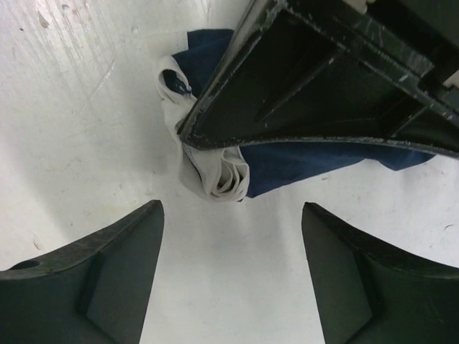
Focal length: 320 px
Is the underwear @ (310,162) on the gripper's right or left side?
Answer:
right
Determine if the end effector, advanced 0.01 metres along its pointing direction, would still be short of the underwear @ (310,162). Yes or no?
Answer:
Yes
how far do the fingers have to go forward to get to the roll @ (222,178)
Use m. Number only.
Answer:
0.013
